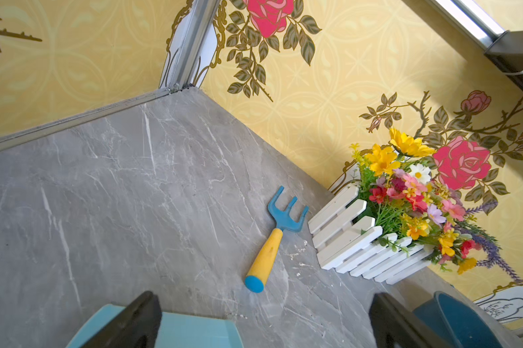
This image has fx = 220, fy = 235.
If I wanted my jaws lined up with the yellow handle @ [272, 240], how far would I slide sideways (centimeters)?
Just about 1.6 centimeters to the right.

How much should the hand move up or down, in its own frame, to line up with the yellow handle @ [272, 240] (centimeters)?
Move 13.4 centimeters down.

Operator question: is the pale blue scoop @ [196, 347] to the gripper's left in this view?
yes

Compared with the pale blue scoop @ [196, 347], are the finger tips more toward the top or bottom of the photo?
The finger tips are closer to the top edge than the pale blue scoop @ [196, 347].

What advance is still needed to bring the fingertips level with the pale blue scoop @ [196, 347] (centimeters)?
About 5.5 centimeters.

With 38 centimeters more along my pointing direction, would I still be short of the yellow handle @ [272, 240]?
no

